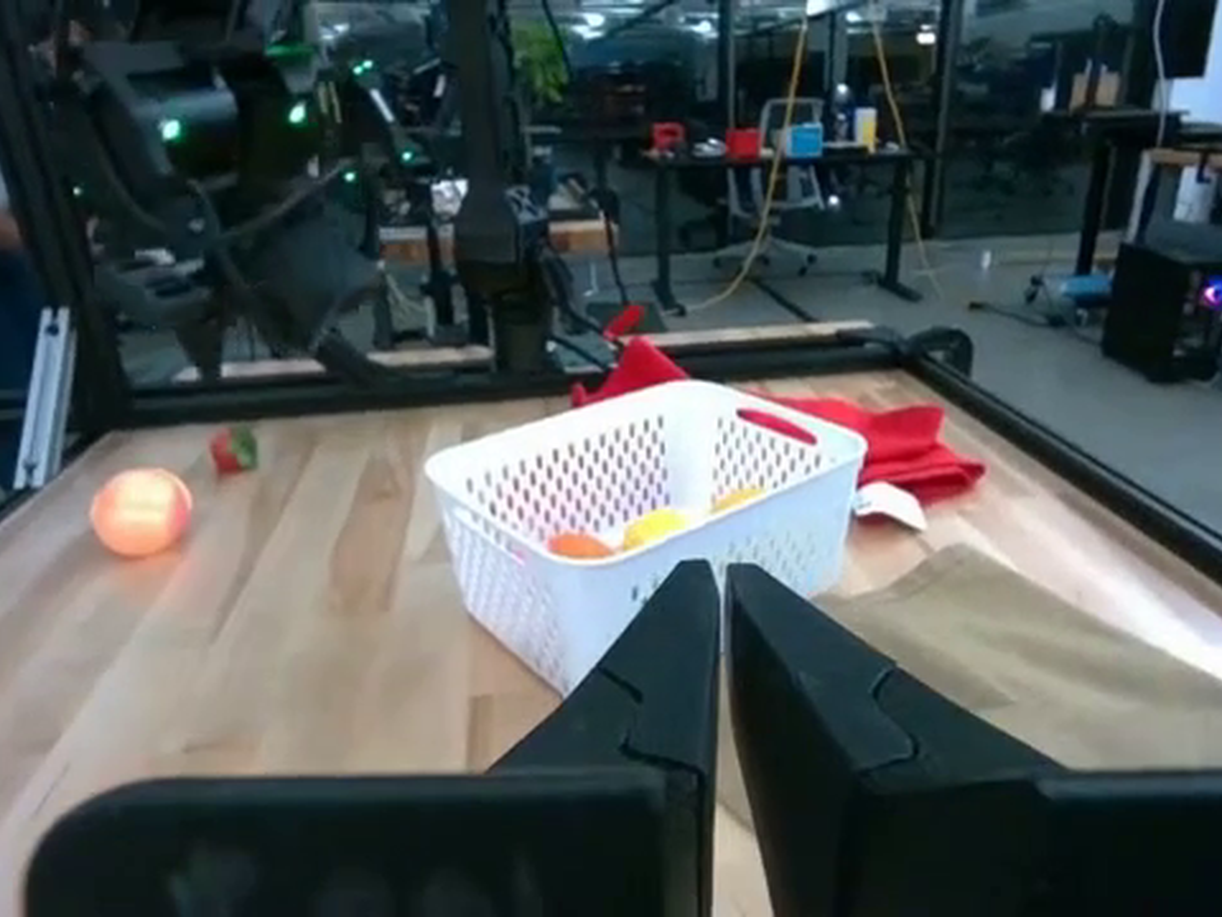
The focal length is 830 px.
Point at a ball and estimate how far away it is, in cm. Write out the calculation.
Position in the image: (141, 508)
Endpoints: (110, 480), (173, 543)
Apparent size = sqrt((173 - 110)^2 + (543 - 480)^2) = 89 px
Actual size: about 5.3 cm
Depth = focal length * actual size / apparent size = 830 * 5.3 / 89 = 49.4 cm
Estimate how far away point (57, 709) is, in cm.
37.9
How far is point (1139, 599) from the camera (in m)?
0.442
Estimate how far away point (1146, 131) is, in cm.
345.6
